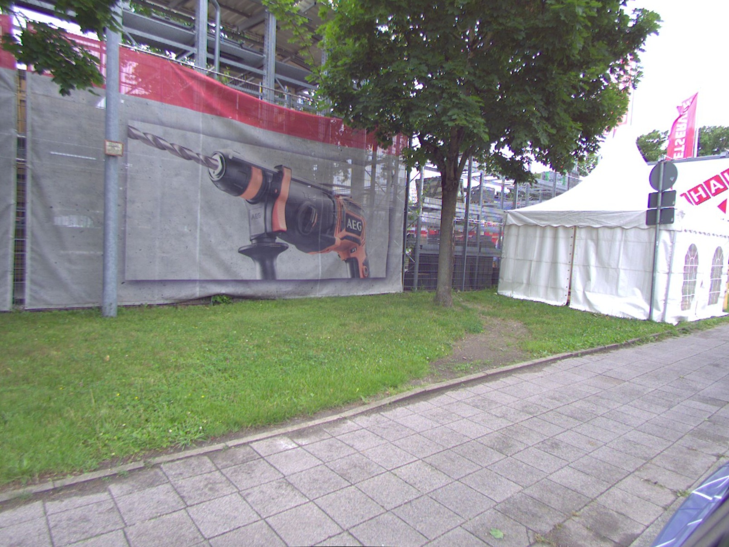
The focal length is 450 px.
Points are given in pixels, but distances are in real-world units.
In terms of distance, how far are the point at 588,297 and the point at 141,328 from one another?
967 cm

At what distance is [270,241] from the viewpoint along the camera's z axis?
9035mm

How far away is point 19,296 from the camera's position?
21.1 ft

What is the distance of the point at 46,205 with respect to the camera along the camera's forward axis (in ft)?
21.3

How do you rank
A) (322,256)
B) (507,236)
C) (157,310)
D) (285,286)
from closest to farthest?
1. (157,310)
2. (285,286)
3. (322,256)
4. (507,236)

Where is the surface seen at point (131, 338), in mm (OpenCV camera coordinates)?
(-2748, 743, 5206)

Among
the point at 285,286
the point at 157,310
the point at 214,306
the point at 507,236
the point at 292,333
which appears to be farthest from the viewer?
the point at 507,236

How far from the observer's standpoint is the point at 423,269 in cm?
1210

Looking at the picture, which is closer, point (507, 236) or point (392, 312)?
point (392, 312)

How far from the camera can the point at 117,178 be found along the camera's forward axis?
7100 mm

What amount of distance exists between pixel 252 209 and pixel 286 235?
91 cm

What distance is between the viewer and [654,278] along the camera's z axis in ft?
32.7

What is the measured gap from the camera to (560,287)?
11454 millimetres

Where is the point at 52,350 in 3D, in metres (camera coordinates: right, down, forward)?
(-3.34, 0.79, 4.68)

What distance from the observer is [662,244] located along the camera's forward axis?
9.76 m

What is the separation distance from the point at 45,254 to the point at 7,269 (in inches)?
20.2

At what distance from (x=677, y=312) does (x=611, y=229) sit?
2127 mm

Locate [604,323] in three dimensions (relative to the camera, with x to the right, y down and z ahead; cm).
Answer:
(449, 91, 873)

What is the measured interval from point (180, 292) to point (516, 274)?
8.64 meters

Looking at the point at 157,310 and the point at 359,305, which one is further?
the point at 359,305

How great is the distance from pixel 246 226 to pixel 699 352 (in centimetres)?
786

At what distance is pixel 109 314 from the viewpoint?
6619 millimetres
